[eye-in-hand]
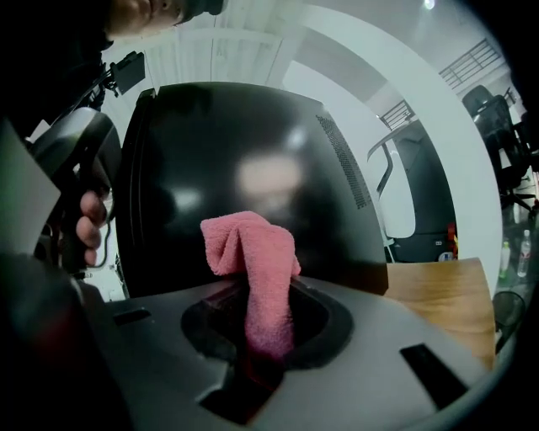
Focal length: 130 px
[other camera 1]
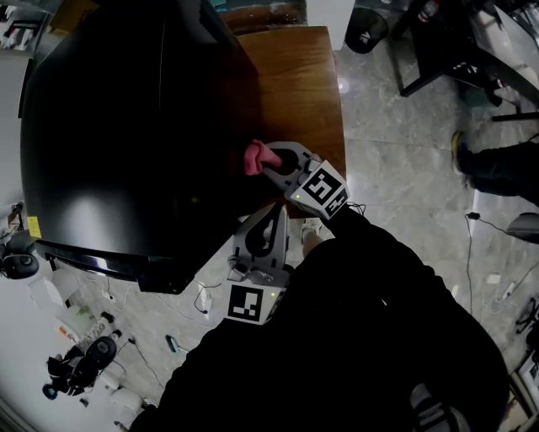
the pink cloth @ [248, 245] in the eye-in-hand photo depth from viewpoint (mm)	94
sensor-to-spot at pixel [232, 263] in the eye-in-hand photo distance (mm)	99
